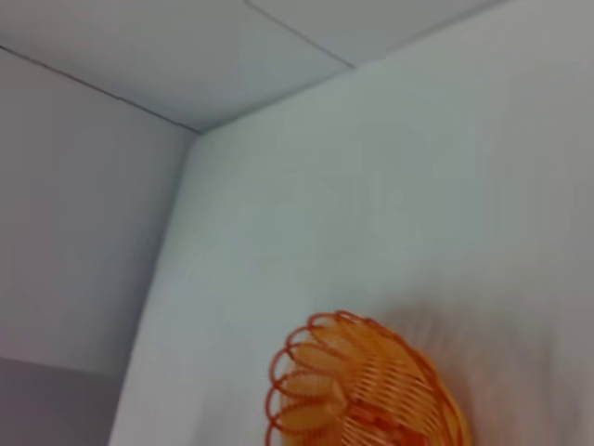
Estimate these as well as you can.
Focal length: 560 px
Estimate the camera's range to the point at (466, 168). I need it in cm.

40.6 centimetres or so.

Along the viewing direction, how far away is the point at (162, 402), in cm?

Depth: 69.1 centimetres.

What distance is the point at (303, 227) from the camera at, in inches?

Maybe 21.9 inches.

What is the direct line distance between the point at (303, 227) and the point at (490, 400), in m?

Roughly 0.268 metres in a straight line.

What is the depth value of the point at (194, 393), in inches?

Somewhere near 24.9 inches.

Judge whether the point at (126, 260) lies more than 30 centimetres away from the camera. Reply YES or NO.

YES

